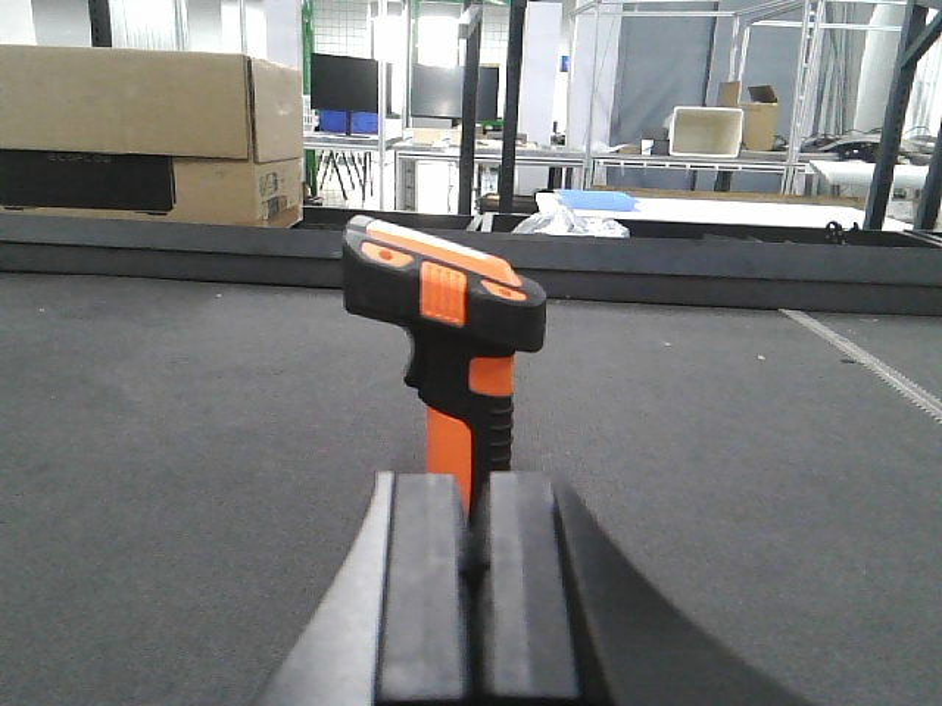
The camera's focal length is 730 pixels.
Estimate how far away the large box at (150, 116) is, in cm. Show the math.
Physical size ~ 21.8 cm
Edge pixels: (146, 218), (154, 52)
Size in pixels = sqrt((154 - 146)**2 + (218 - 52)**2) = 166 px
Distance = focal length * physical size / size in pixels = 730 * 21.8 / 166 = 95.9 cm
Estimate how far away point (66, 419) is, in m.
0.564
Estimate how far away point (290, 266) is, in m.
0.980
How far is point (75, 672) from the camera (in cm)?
32.0
